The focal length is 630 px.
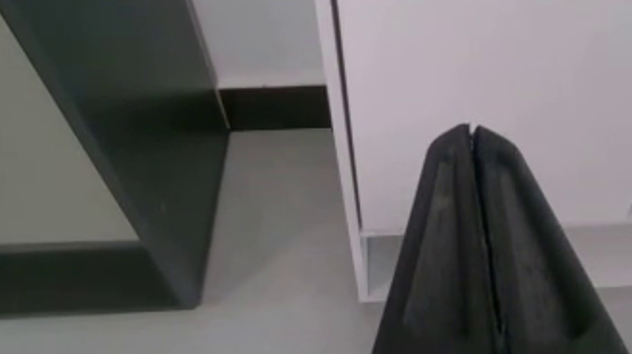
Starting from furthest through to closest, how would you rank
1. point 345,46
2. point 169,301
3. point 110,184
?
point 169,301, point 110,184, point 345,46

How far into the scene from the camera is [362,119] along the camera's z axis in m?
0.444

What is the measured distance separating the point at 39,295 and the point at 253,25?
1.173ft

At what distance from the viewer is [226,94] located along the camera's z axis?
0.784m

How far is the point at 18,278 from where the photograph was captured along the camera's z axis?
693mm

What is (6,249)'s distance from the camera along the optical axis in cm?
58.9

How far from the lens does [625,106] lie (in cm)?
41.8

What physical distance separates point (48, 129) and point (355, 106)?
0.215 meters

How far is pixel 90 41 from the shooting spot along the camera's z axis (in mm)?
479

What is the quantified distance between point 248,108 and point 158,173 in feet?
0.756

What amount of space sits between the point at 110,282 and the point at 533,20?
19.81 inches

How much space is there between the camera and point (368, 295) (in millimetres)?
633

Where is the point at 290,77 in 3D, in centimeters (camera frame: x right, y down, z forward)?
(-2.7, -11.9, 76.0)

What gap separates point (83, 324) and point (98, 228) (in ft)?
0.563

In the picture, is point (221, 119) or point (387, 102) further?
point (221, 119)

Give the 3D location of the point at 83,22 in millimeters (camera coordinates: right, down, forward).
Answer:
(-159, -109, 467)

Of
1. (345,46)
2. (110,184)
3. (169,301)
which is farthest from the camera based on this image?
(169,301)

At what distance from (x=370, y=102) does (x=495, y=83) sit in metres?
0.086

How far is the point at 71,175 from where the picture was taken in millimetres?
508

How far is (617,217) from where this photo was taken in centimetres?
51.6

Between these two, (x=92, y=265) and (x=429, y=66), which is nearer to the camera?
(x=429, y=66)

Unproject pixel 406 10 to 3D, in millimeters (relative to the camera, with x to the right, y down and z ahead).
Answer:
(56, -100, 371)
